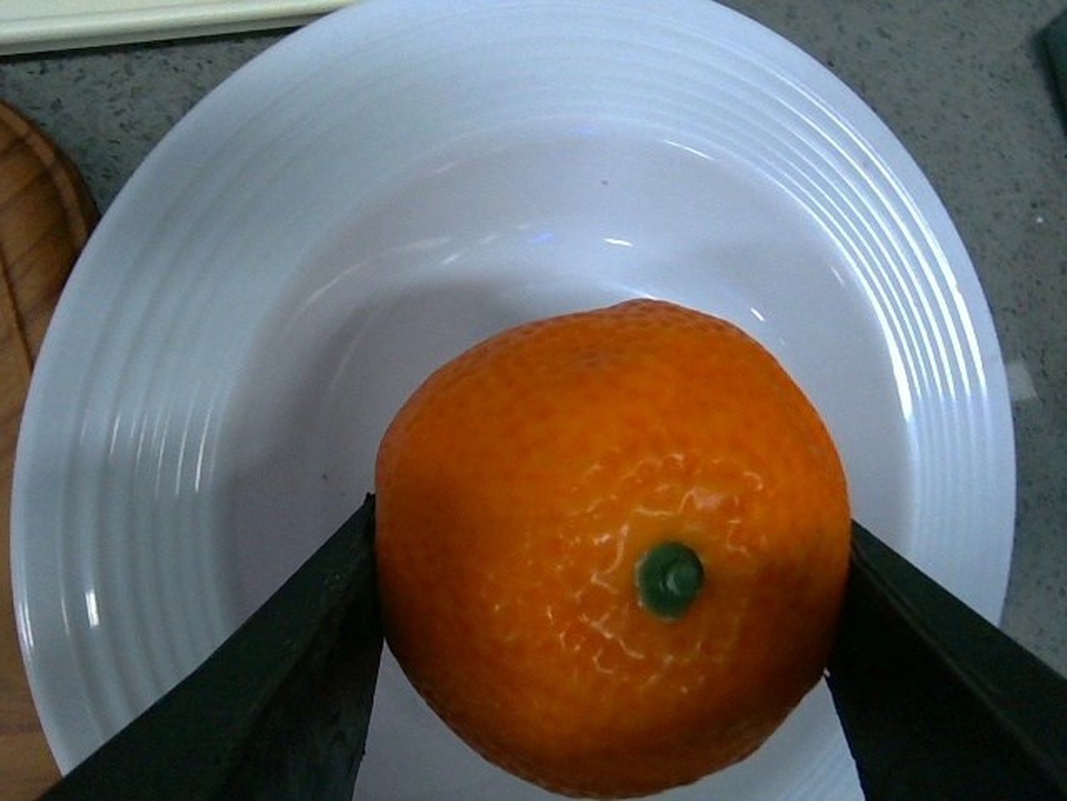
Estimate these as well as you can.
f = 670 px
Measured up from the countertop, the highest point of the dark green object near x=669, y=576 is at 0.089 m.
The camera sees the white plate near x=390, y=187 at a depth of 0.127 m.
